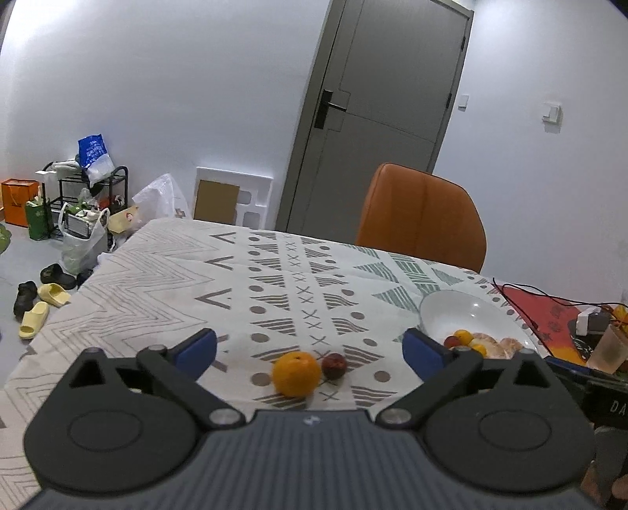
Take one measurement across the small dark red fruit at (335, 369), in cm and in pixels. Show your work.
Real span ≈ 2.6 cm
Endpoints: (330, 353), (338, 379)
Apparent span = √((338 - 330)² + (379 - 353)²) = 27 px
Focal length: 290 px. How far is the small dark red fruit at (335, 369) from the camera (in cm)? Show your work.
Depth = focal length · real span / apparent span = 290 · 2.6 / 27 = 27.9 cm
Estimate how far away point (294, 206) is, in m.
1.749
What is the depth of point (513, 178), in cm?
103.9
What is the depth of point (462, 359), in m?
0.084
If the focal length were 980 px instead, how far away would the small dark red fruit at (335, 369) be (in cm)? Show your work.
Depth = focal length · real span / apparent span = 980 · 2.6 / 27 = 94.4 cm
